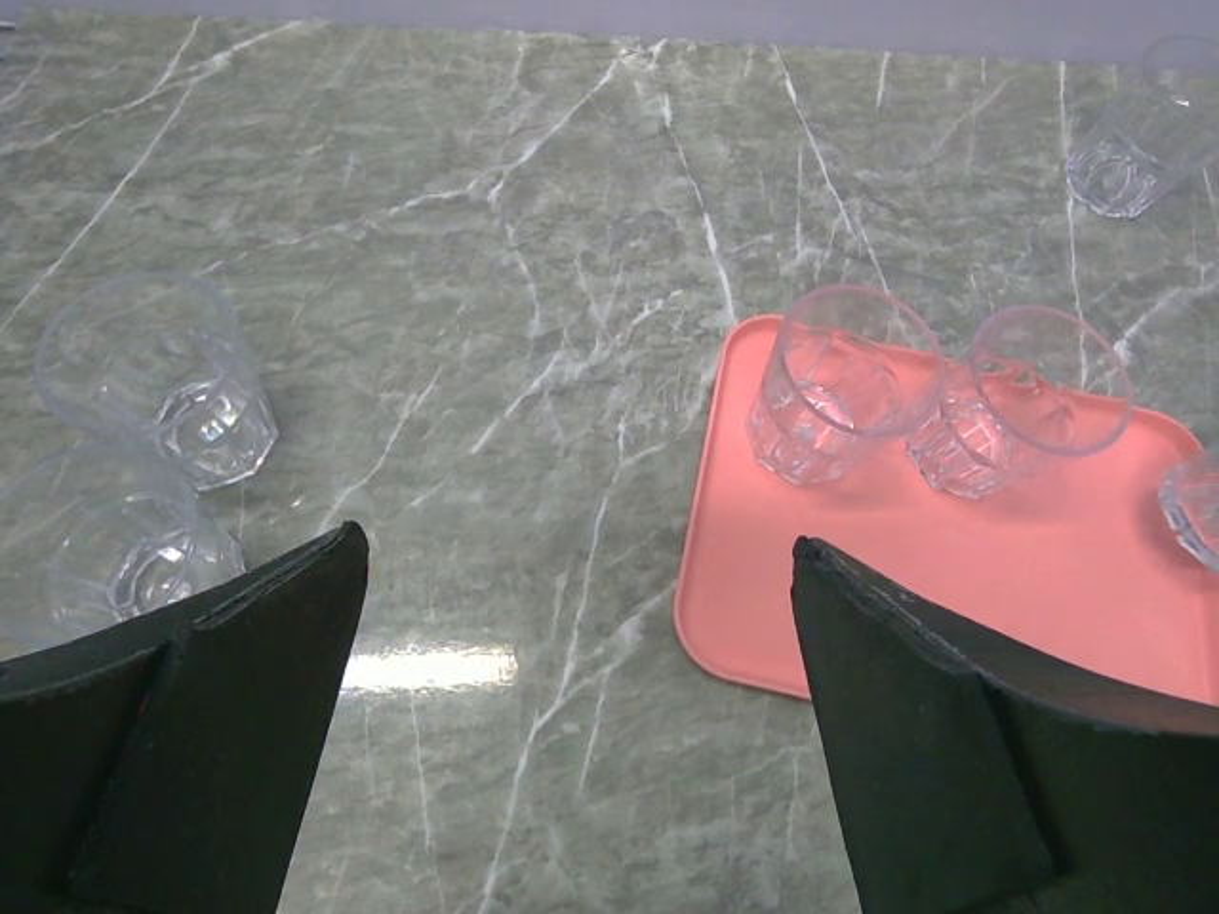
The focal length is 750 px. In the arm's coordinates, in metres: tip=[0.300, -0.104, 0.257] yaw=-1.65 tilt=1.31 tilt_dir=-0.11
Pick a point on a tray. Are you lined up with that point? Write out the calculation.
Tray: at (1069, 562)
Spot straight below the gripper: (534, 700)
Error right in the picture ~ 0.300 m
Error up in the picture ~ 0.083 m
Picture right, in the arm's axes = (cos(yaw), sin(yaw)) = (cos(-1.65), sin(-1.65)) = (-0.079, -0.997)
Picture up, in the arm's axes = (-sin(yaw), cos(yaw)) = (0.997, -0.079)
Move = error right * picture right + error up * picture up = 0.300 * (-0.079, -0.997) + 0.083 * (0.997, -0.079) = (0.059, -0.306) m
New position = tip + move = (0.300, -0.104) + (0.059, -0.306) = (0.359, -0.410) m
Length of the move = sqrt(0.059**2 + (-0.306)**2) = 0.312 m
Lined up (within 0.02 m)? 0.312 >= 0.02, so no
